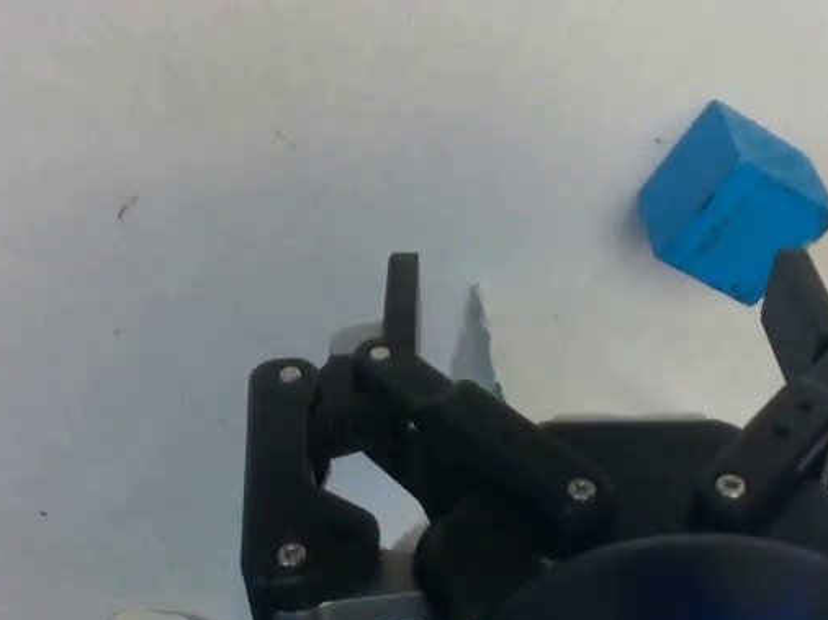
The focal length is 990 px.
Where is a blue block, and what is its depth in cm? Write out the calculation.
Location: (735, 197)
Edges: (686, 272), (785, 142)
Size in the image = √((785 - 686)² + (272 - 142)²) = 163 px
True size ≈ 6.6 cm
Depth = focal length · true size / size in the image = 990 · 6.6 / 163 = 40.1 cm
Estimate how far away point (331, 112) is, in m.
0.399
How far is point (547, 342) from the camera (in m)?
0.472
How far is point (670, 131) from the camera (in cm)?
40.2
